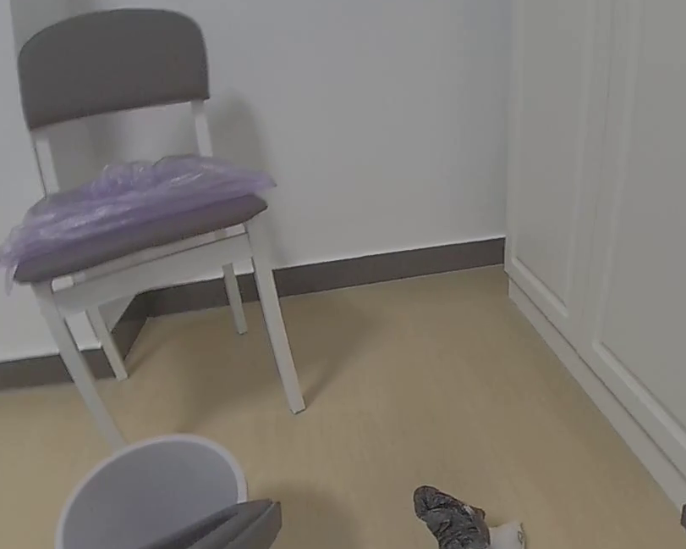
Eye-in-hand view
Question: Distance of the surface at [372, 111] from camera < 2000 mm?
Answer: Yes.

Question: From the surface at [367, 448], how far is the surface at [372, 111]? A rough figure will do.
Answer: ~839 mm.

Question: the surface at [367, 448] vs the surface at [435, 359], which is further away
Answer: The surface at [435, 359].

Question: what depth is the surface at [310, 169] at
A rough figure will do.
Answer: ~1205 mm.

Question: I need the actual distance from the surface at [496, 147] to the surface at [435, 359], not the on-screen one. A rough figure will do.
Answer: ~656 mm.

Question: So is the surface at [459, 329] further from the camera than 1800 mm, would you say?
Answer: No.

